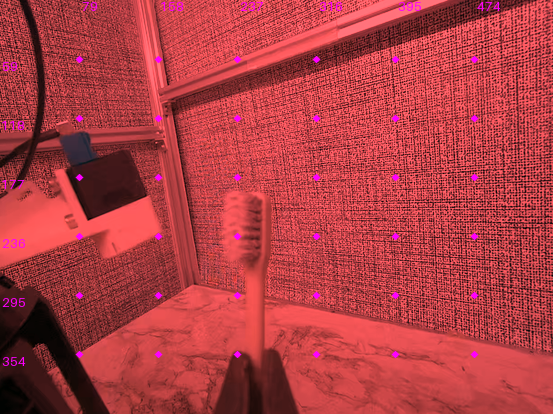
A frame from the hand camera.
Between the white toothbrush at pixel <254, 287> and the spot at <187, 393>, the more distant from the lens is the spot at <187, 393>.
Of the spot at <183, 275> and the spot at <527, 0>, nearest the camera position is the spot at <527, 0>.
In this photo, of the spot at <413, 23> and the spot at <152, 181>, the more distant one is the spot at <152, 181>.
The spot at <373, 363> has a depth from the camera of 46 cm.
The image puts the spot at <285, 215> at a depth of 65 cm.
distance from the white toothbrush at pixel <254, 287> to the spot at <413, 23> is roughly 51 cm
